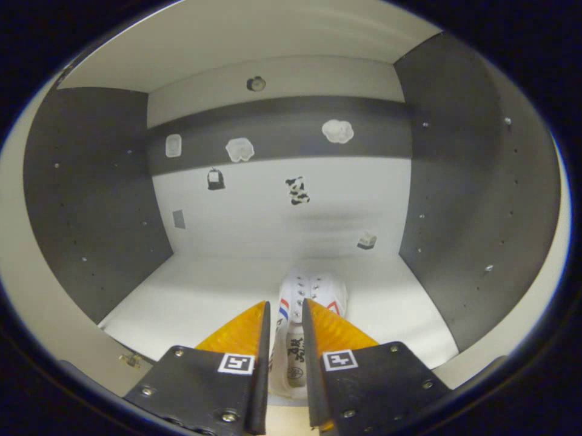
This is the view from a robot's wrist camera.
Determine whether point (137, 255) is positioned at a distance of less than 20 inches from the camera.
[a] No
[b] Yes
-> b
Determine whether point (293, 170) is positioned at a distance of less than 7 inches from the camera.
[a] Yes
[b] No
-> b
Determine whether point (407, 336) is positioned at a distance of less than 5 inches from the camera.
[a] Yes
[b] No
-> b
